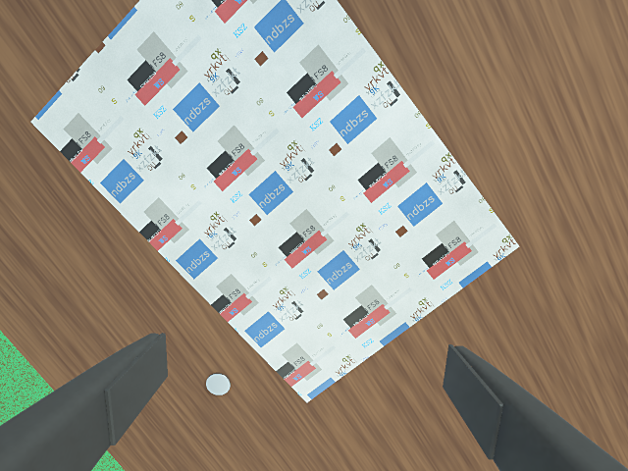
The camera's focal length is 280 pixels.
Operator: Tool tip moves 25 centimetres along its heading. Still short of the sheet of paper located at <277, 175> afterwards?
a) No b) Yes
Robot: a
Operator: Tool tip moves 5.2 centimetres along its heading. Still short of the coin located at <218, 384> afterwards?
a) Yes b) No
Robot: a
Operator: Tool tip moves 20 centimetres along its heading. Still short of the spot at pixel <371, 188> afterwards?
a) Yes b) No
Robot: b
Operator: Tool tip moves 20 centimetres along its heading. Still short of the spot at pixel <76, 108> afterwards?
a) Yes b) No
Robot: b
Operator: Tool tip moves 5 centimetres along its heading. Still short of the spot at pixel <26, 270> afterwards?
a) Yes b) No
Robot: a
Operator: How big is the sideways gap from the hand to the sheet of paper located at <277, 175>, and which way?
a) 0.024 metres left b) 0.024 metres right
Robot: a
